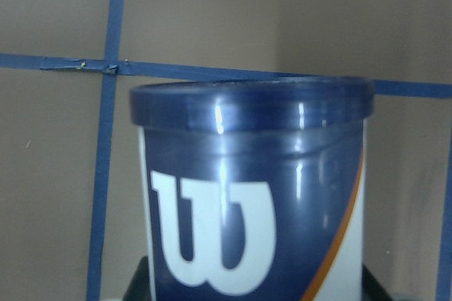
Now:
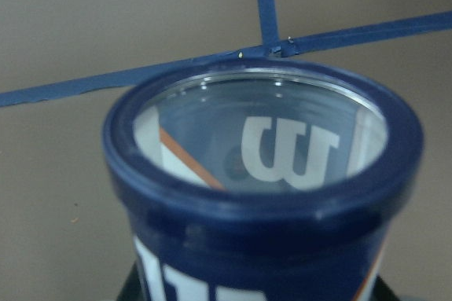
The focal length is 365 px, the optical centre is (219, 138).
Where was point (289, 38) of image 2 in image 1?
[126, 60]
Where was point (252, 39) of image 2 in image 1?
[96, 54]
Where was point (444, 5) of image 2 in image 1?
[253, 64]
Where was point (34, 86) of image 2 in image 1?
out of view
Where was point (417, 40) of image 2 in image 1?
hidden
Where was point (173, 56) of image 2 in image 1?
[28, 52]
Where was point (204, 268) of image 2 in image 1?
moved
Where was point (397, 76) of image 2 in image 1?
hidden
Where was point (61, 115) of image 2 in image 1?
out of view
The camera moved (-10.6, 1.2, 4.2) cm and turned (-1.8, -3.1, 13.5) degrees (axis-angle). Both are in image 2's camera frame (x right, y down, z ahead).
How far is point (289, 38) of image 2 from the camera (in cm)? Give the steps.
Same point in image 1: (126, 60)
Lens distortion: small
Corrected for the turn = (126, 60) rotated by (1.8, 3.1, -13.5) degrees = (129, 71)
Shift in x = 129 − 289 = -160 px
Pixels from centre = 129 − 219 = -90 px
Depth = (focal length × move right − pixels from centre × move ahead) / shift = (365 × (-10.6) − (-90) × 4.2) / (-160) = (-3869 − (-378)) / (-160) = -3491 / (-160) = 21.8 cm
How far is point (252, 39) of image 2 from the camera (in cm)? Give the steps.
Same point in image 1: (96, 54)
Lens distortion: small
Corrected for the turn = (96, 54) rotated by (1.8, 3.1, -13.5) degrees = (100, 72)
Shift in x = 100 − 252 = -152 px
Pixels from centre = 100 − 219 = -119 px
Depth = (focal length × move right − pixels from centre × move ahead) / shift = (365 × (-10.6) − (-119) × 4.2) / (-152) = (-3869 − (-499.8)) / (-152) = -3369.2 / (-152) = 22.2 cm
